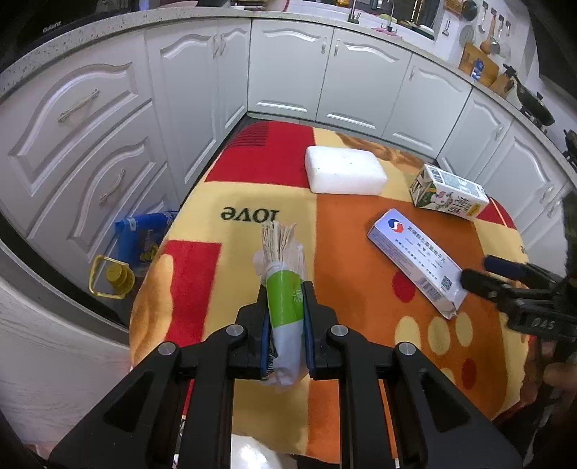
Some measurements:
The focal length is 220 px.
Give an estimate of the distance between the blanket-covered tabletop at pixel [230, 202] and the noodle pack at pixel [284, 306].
about 15.5 cm

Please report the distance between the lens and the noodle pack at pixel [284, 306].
about 9.2 cm

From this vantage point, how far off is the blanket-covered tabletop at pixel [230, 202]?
about 22.1 cm

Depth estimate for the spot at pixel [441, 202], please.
about 22.9 cm

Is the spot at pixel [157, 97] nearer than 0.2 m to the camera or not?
no

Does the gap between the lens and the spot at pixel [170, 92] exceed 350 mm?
yes

